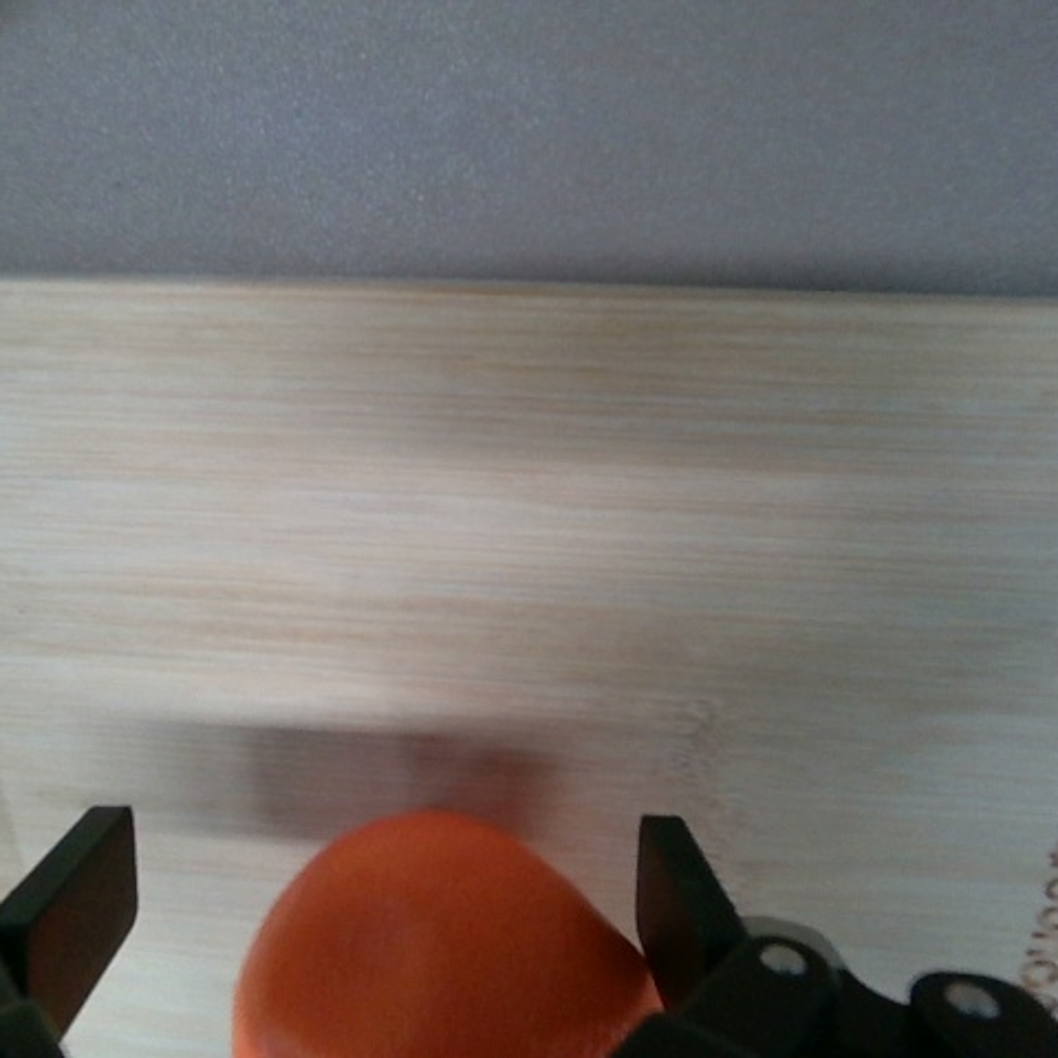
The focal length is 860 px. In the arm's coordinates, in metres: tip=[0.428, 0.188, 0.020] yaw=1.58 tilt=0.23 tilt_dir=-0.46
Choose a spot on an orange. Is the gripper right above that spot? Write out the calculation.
Orange: at (435, 948)
Where the gripper would land: (387, 861)
Gap right in the picture ~ 0.013 m
Gap up in the picture ~ 0.011 m, ignoring height (the point only appears below the landing spot because of the viewpoint)
Picture right, in the arm's axes = (cos(yaw), sin(yaw)) = (cos(1.58), sin(1.58)) = (-0.009, 1.000)
Picture up, in the arm's axes = (-sin(yaw), cos(yaw)) = (-1.000, -0.009)
Move = gap right * picture right + gap up * picture up = 0.013 * (-0.009, 1.000) + 0.011 * (-1.000, -0.009) = (-0.011, 0.013) m
New position = tip + move = (0.428, 0.188) + (-0.011, 0.013) = (0.417, 0.201) m
Length of the move = sqrt((-0.011)**2 + 0.013**2) = 0.017 m
Lined up (within 0.02 m)? 0.017 < 0.02, so yes
